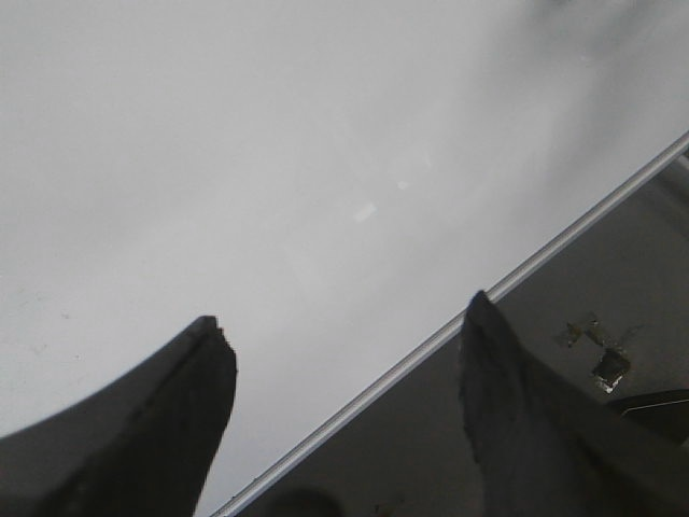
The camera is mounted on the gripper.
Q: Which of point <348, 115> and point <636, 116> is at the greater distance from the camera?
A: point <636, 116>
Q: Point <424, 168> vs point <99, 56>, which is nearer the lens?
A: point <99, 56>
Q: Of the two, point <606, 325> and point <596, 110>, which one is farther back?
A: point <606, 325>
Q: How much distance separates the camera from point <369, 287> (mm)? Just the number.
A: 410
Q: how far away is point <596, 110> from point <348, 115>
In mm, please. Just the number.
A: 221
